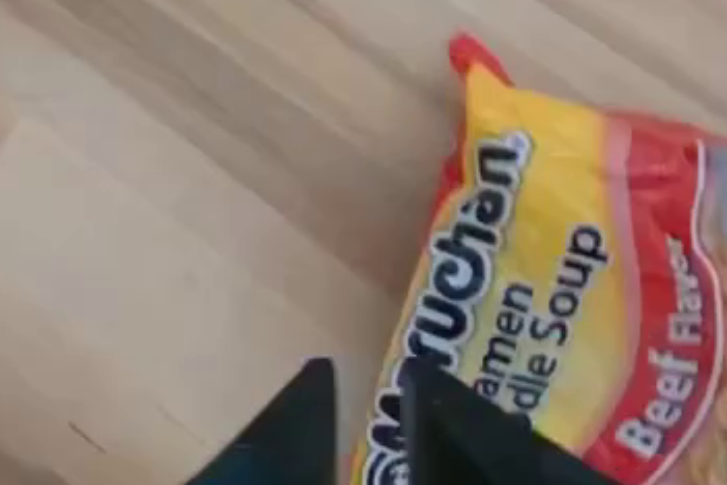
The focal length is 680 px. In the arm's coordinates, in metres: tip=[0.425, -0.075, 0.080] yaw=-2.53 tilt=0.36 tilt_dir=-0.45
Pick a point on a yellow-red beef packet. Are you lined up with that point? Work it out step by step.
Yellow-red beef packet: at (649, 324)
Spot straight below the gripper: (396, 339)
Gap right in the image ≈ 0.054 m
Gap up in the image ≈ 0.005 m
Image right, in the arm's axes = (cos(yaw), sin(yaw)) = (cos(-2.53), sin(-2.53)) = (-0.819, -0.574)
Image up, in the arm's axes = (-sin(yaw), cos(yaw)) = (0.574, -0.819)
Move = gap right × image right + gap up × image up = 0.054 × (-0.819, -0.574) + 0.005 × (0.574, -0.819) = (-0.041, -0.035) m
Goal = tip + move = (0.425, -0.075) + (-0.041, -0.035) = (0.384, -0.110) m
Length of the move = √((-0.041)² + (-0.035)²) = 0.054 m
Lined up (within 0.02 m)? 0.054 ≥ 0.02, so no
